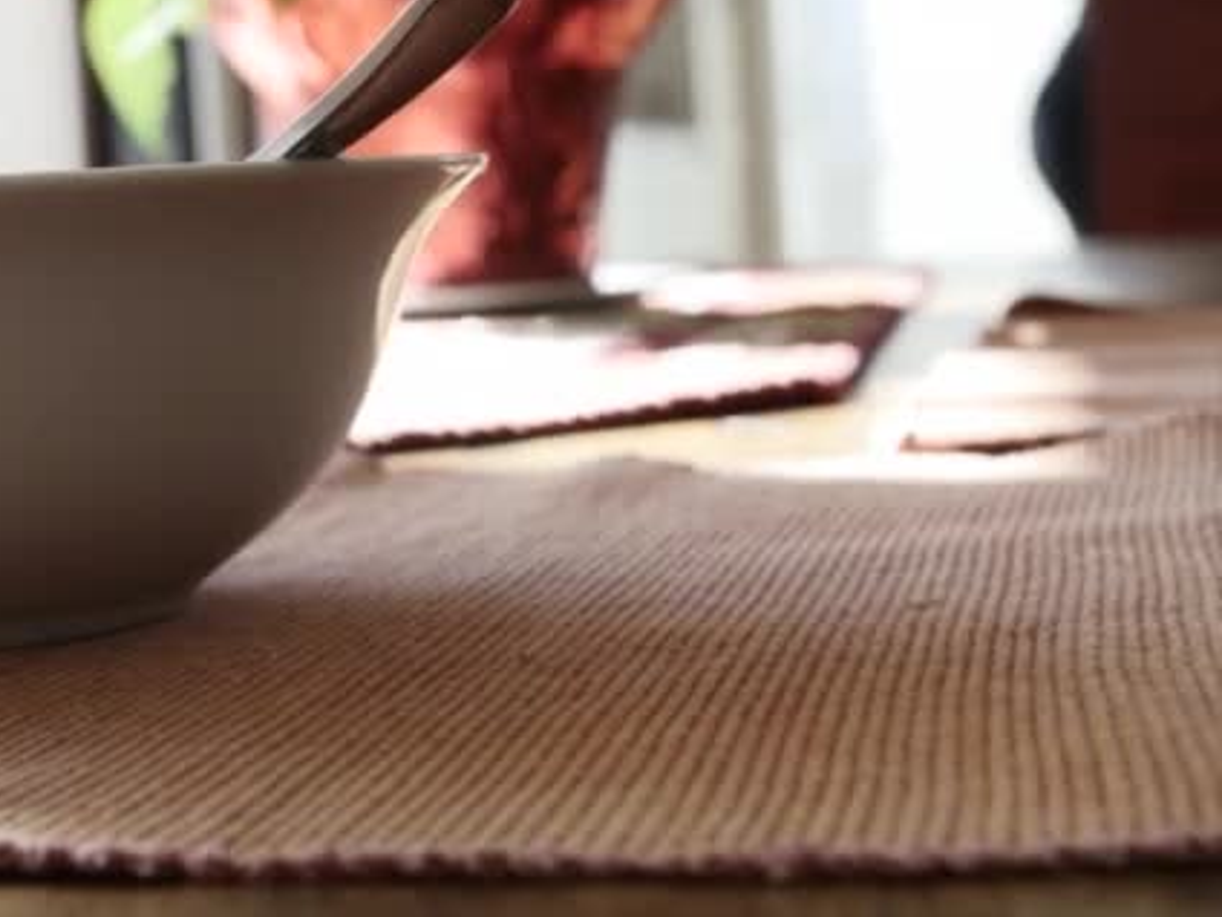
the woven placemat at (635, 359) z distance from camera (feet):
6.7
